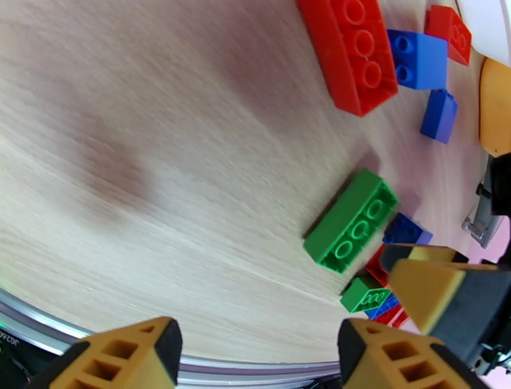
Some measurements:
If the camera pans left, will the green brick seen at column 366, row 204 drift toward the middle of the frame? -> no
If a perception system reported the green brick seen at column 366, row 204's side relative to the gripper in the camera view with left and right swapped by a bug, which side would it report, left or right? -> left
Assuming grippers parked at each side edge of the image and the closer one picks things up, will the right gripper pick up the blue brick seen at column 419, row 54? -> yes
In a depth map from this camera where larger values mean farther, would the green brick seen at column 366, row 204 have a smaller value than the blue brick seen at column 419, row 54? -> no
